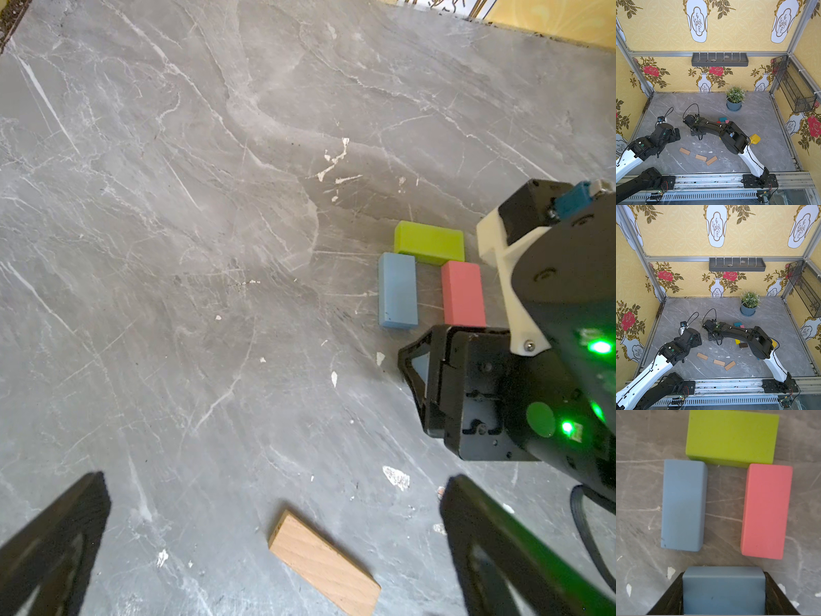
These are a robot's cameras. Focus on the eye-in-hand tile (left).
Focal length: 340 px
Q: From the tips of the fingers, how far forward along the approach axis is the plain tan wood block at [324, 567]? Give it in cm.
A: 6.6 centimeters
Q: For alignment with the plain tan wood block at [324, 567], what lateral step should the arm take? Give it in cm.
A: right by 3.7 centimeters
